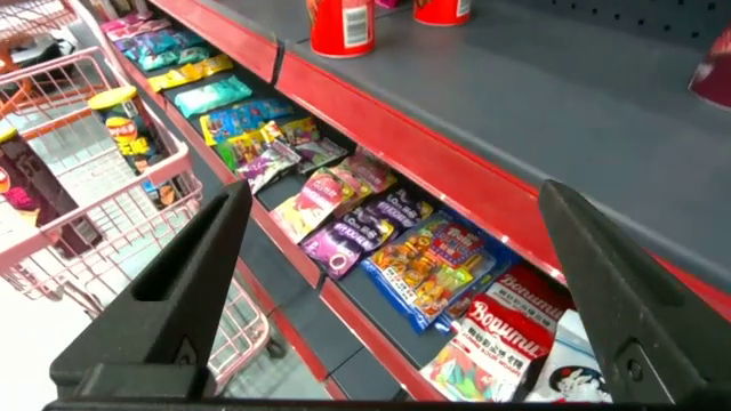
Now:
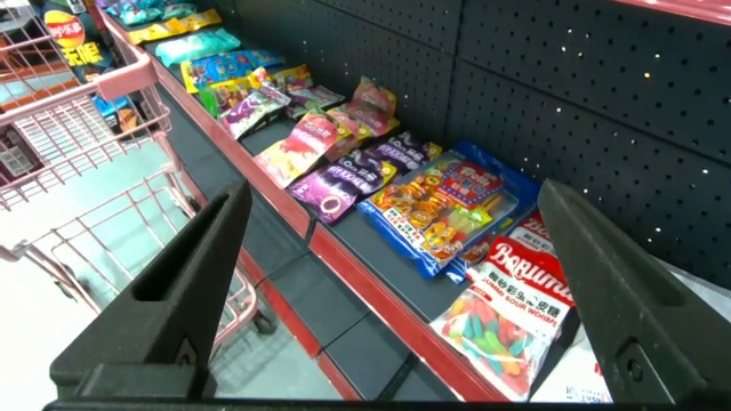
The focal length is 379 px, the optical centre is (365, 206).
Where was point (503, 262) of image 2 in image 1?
[479, 318]
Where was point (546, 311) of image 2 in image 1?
[512, 363]
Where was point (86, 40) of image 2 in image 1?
[137, 135]
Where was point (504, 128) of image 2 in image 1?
hidden
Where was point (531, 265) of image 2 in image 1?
[502, 322]
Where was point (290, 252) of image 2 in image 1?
[298, 283]
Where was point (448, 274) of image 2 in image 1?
[436, 325]
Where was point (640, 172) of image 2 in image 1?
hidden
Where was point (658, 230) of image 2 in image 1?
hidden
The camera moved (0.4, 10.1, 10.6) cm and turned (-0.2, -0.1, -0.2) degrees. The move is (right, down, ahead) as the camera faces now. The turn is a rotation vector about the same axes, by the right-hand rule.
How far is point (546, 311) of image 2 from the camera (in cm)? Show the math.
Same point in image 1: (512, 363)
Lens distortion: small
With the camera's turn undone = (512, 363) rotated by (0.2, 0.1, 0.2) degrees = (512, 362)
Shift in y = 362 - 311 = 51 px
Pixels from centre = 362 - 206 = 156 px
Depth = (focal length * move down - pixels from centre * move ahead) / shift = (379 * 10.1 - 156 * 10.6) / 51 = (3827.9 - 1653.6) / 51 = 2174.3 / 51 = 42.6 cm
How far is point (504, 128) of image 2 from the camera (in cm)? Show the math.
Same point in image 1: hidden, so can't triangulate
Estimated depth ~ 59.1 cm
